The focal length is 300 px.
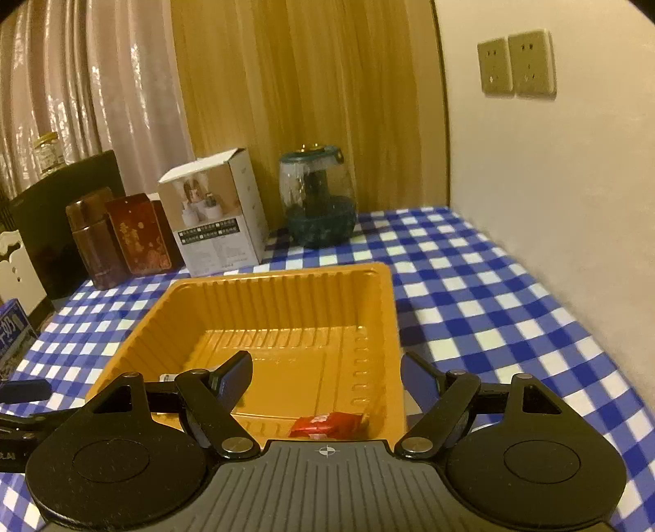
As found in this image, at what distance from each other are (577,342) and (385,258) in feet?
0.984

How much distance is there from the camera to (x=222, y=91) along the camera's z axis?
46.2 centimetres

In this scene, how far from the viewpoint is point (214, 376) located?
0.094m

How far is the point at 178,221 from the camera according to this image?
45.4 cm

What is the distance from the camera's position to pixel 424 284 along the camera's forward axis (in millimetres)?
391

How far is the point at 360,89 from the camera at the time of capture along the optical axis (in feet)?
1.592

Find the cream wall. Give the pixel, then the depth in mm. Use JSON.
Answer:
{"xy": [552, 184], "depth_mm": 289}

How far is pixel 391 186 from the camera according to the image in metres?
0.593

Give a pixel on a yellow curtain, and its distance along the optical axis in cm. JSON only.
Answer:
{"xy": [303, 90], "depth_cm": 47.9}

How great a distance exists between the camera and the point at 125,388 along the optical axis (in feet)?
0.234

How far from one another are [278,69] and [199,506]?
59.5 cm

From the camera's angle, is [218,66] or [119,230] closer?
[218,66]

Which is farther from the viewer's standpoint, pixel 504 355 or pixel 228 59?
pixel 228 59

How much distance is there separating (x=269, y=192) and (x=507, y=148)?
1.419ft

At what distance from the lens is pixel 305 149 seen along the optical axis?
45.7cm

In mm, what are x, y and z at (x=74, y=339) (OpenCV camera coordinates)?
(-428, 97, 381)

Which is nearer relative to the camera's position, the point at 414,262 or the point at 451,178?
the point at 414,262

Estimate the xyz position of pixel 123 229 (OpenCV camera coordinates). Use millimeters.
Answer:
(-385, -100, 482)

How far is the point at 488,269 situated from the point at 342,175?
267 millimetres
